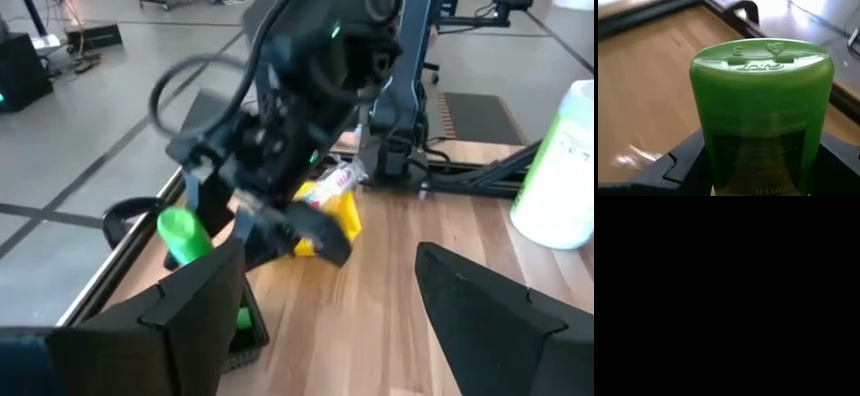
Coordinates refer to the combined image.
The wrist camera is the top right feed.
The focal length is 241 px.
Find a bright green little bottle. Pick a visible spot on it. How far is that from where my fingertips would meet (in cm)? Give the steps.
Where the fingertips would meet: at (760, 129), depth ~ 10.9 cm
Bright green little bottle: at (761, 126), depth ~ 6.6 cm
Forward = object depth - fingertip depth = 6.6 - 10.9 = -4.3 cm
Right of the fingertips ~ -0.4 cm
Down from the fingertips ~ -0.8 cm
Straight-line distance = sqrt(forward**2 + right**2 + down**2) = sqrt((-4.3)**2 + (-0.4)**2 + (-0.8)**2) = 4.4 cm
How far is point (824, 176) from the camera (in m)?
0.079
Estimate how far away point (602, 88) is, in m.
0.396
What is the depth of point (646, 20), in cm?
53.3
